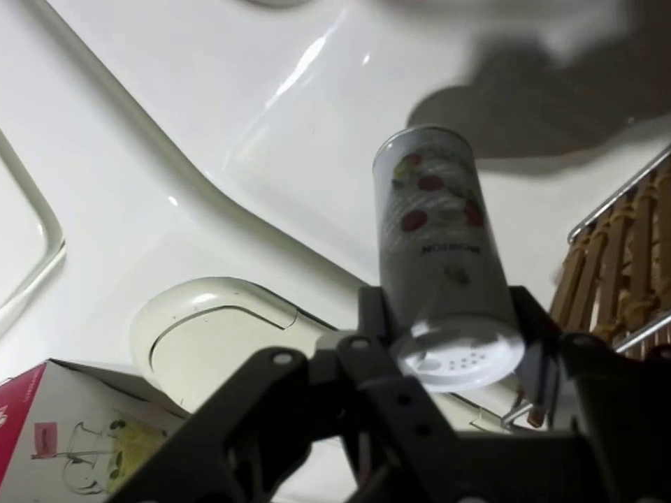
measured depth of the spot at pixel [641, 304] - 20.1 cm.
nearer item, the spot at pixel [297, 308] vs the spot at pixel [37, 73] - The spot at pixel [37, 73].
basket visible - True.
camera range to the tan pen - No tan pen in this image.
